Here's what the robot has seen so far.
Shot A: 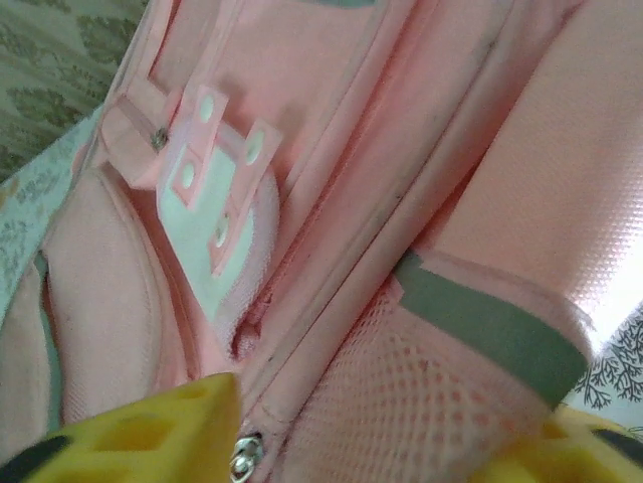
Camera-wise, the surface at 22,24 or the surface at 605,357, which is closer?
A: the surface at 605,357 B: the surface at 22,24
A
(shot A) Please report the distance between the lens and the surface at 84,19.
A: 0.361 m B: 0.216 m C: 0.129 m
A
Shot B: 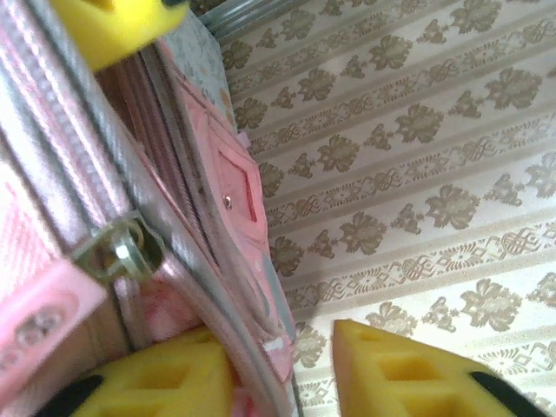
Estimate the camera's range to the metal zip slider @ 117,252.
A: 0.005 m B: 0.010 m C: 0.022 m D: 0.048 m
D
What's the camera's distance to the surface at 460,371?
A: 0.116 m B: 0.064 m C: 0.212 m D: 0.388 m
B
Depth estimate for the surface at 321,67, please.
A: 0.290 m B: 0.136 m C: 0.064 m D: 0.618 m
D
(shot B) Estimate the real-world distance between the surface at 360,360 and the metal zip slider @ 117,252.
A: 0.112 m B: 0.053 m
B
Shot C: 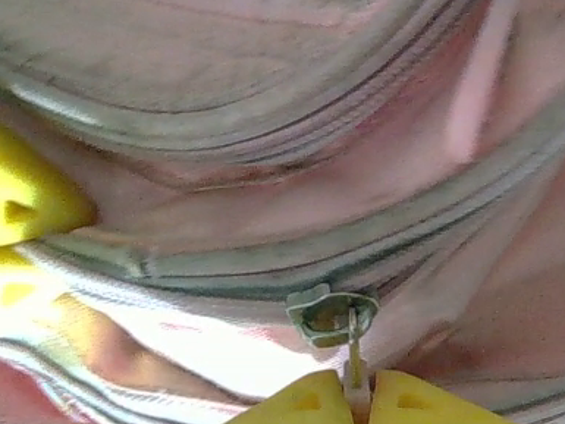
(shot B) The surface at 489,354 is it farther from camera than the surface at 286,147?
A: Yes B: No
B
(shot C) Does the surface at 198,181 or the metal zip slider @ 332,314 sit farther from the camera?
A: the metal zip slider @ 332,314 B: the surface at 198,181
B
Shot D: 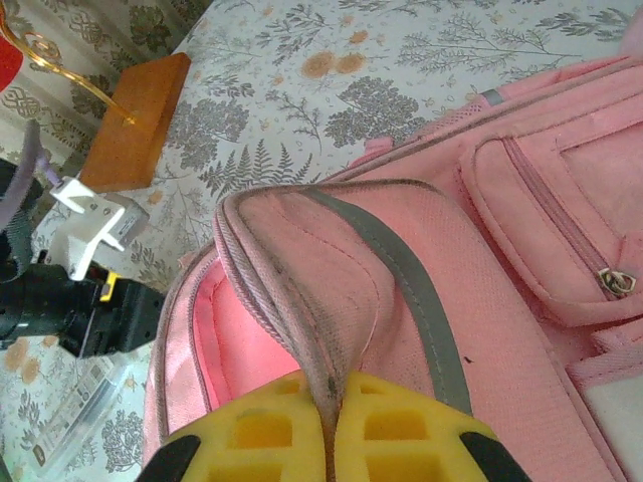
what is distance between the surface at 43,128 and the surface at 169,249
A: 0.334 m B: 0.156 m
A
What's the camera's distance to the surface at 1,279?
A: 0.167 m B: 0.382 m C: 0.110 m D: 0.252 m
D
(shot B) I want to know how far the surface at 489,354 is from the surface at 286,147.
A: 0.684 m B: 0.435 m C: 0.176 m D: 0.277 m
B
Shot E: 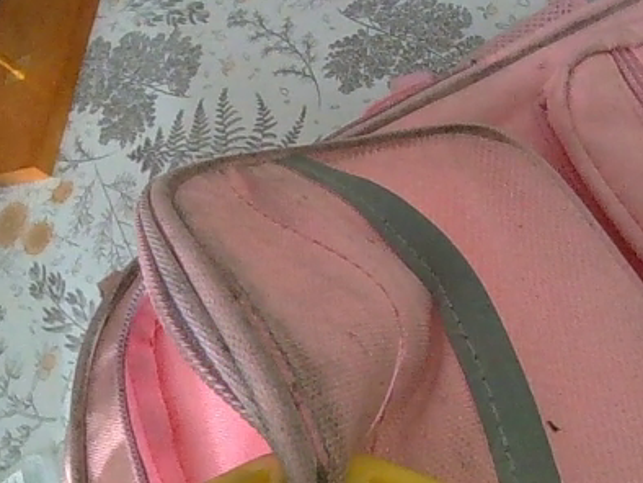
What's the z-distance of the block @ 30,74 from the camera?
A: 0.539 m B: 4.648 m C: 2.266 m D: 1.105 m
A
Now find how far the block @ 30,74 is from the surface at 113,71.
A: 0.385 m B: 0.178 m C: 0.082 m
C
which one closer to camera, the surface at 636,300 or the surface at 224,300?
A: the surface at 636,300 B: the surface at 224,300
B
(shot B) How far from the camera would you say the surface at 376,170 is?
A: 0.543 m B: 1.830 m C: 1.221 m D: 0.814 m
A
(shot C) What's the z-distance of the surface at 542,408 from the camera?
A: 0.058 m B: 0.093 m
B
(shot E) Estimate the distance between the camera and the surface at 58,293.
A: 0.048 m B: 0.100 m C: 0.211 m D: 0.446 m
D
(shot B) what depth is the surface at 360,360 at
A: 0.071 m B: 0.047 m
A
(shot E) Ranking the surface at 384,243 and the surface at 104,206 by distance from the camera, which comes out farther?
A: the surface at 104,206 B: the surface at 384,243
A
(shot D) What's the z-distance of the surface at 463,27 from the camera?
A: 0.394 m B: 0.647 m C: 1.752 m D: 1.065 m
A
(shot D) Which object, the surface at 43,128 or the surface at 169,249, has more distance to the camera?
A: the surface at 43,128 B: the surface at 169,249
A
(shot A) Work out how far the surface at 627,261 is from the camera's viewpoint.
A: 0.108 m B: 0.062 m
B
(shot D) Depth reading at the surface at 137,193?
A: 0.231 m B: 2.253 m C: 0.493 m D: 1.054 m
C
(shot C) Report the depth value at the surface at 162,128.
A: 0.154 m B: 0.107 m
B
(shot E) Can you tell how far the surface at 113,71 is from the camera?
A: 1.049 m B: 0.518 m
B
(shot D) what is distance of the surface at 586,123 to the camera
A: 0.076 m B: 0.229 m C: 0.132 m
B
